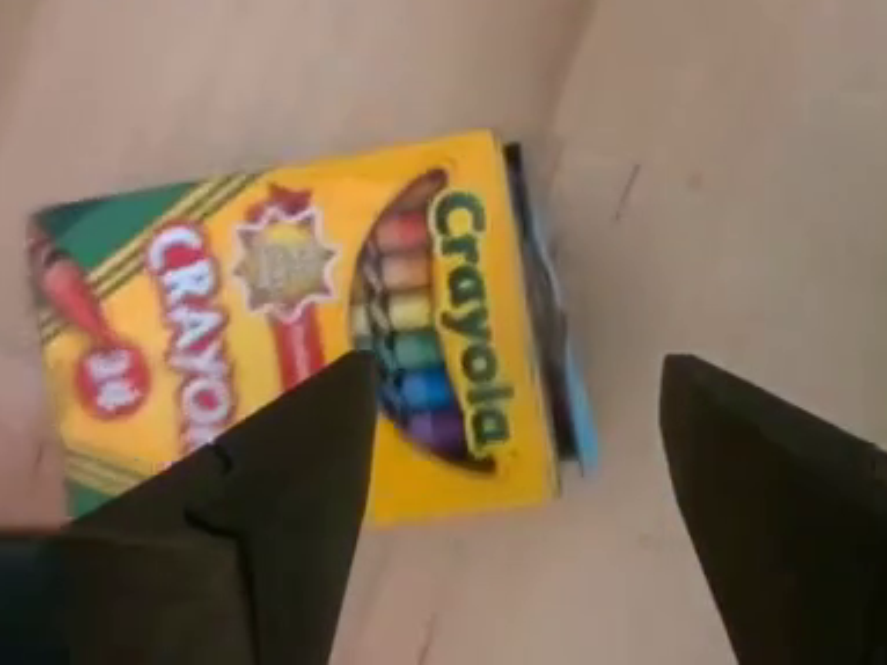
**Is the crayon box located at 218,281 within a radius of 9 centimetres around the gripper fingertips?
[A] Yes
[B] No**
[A] Yes

